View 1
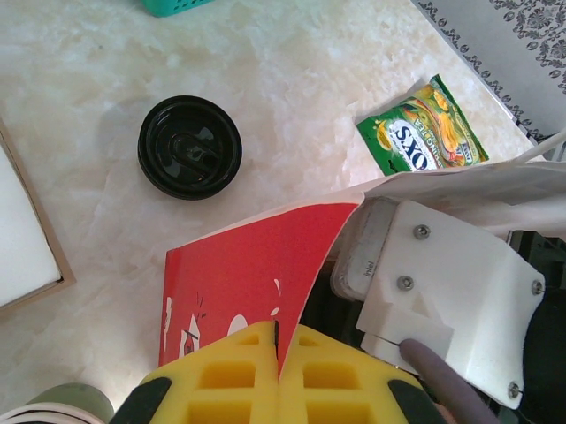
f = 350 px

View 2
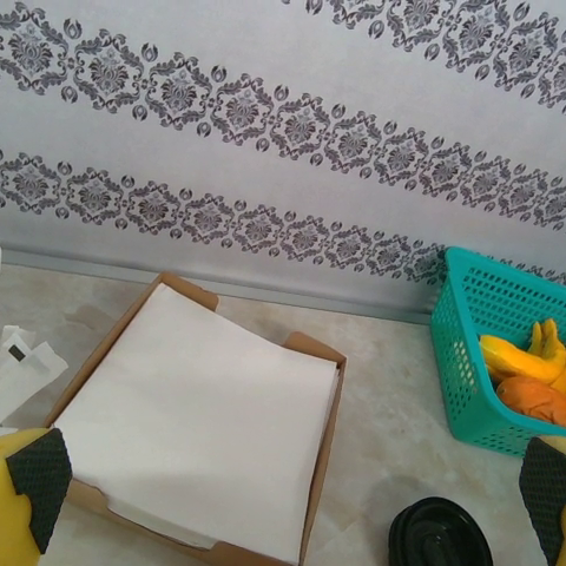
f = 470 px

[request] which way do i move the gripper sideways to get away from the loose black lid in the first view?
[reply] right
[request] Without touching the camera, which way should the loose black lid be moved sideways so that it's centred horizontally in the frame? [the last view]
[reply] left
